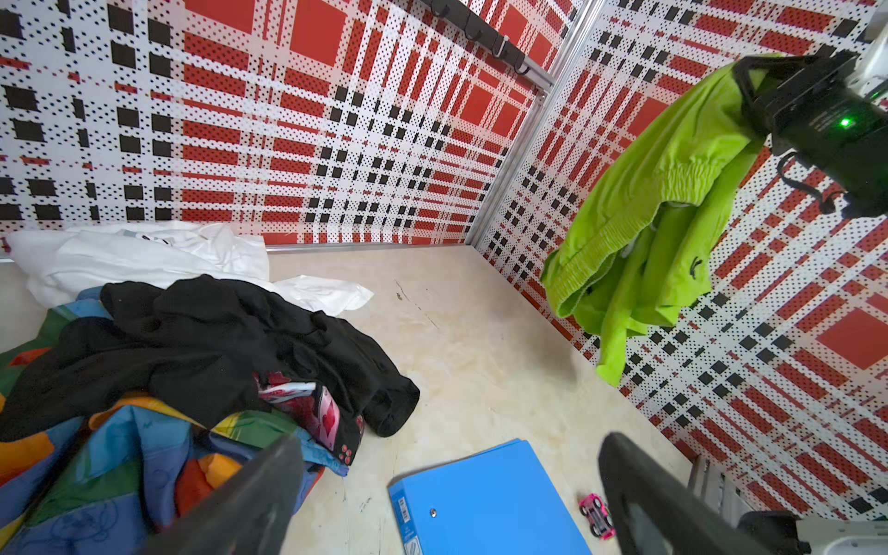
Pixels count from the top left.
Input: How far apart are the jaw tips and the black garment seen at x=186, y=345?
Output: 24.3 centimeters
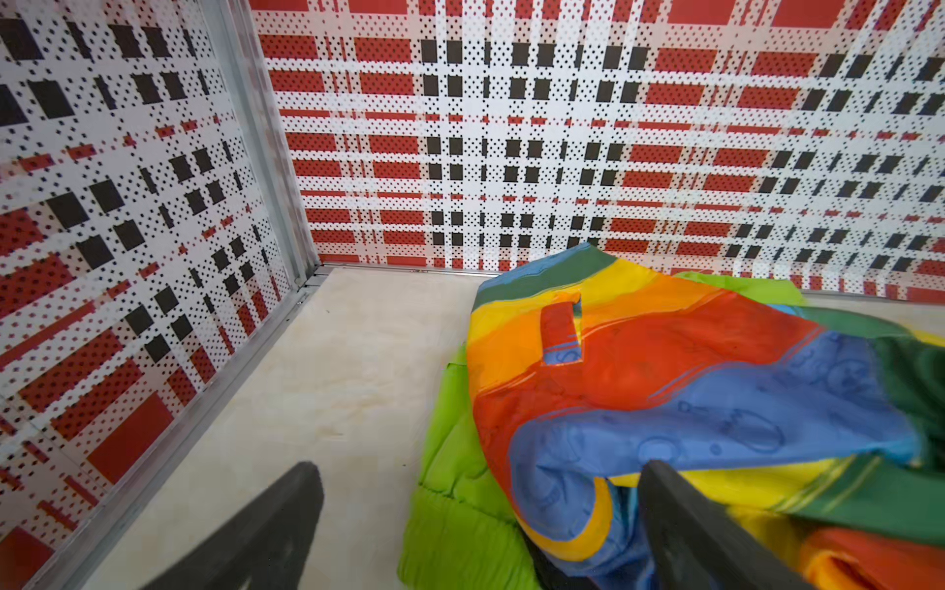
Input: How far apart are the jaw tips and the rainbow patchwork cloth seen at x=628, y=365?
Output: 12.6 centimeters
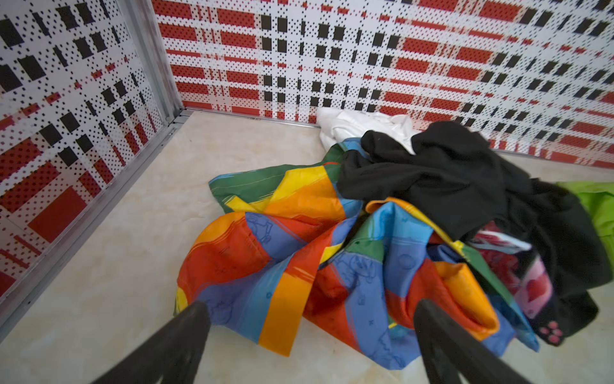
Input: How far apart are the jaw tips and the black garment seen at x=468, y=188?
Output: 17.5 centimeters
